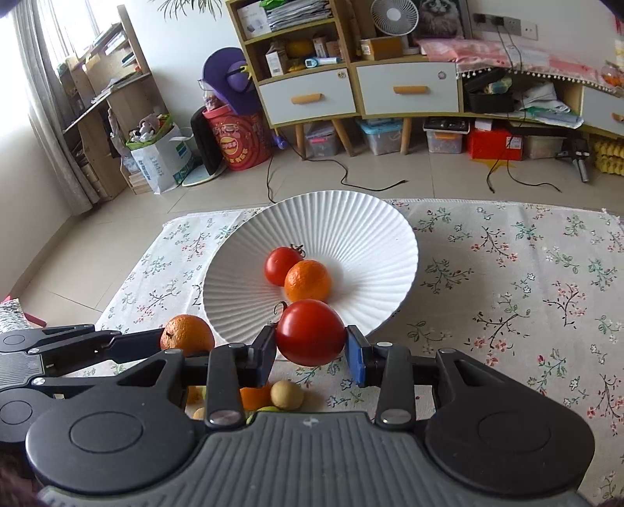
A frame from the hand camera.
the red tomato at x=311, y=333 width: 32 millimetres.
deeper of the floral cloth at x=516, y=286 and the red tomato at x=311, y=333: The floral cloth.
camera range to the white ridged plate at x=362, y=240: 290 millimetres.
